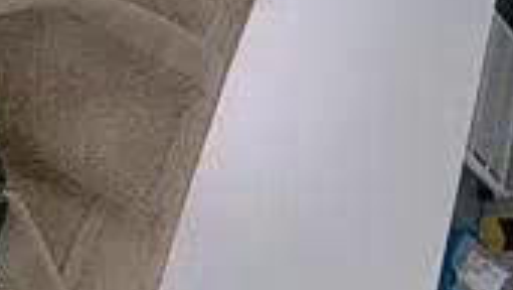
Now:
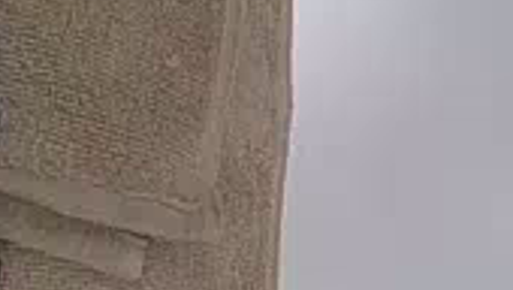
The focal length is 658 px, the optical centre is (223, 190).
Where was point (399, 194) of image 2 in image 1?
out of view
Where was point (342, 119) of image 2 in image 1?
out of view
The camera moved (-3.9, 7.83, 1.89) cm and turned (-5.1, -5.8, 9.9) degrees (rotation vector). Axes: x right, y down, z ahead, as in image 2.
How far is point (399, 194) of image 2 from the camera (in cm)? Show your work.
Match in image 1: out of view, so can't triangulate
Depth ~ 33.3 cm
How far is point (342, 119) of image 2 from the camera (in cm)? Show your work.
Match in image 1: out of view, so can't triangulate
Depth ~ 31.2 cm
